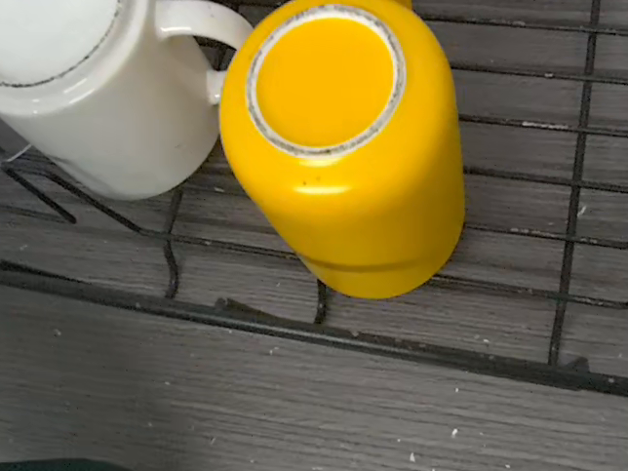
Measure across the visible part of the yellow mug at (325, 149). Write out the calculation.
Physical span ≈ 7.3 cm
Edge pixels: (243, 187), (454, 92)
Apparent span = √((454 - 243)² + (187 - 92)²) = 231 px
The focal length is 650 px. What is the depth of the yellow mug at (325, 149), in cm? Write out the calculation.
Distance = focal length · physical span / apparent span = 650 · 7.3 / 231 = 20.5 cm
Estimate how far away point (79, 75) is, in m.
0.247
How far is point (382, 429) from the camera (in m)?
0.297
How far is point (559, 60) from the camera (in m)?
0.337
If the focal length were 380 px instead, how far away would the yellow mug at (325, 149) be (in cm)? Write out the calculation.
Distance = focal length · physical span / apparent span = 380 · 7.3 / 231 = 12.0 cm
